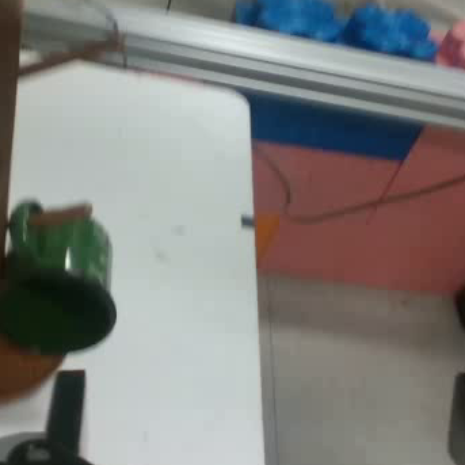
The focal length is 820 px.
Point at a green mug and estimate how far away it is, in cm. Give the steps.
Location: (53, 307)
Opposite edges: (3, 270), (108, 291)
Size in the image = √((108 − 3)² + (291 − 270)²) = 107 px
Real size ≈ 7.3 cm
Depth = focal length × real size / size in the image = 820 × 7.3 / 107 = 55.9 cm
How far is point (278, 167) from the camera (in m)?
1.299
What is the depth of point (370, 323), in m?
1.488
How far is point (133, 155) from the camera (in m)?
0.836
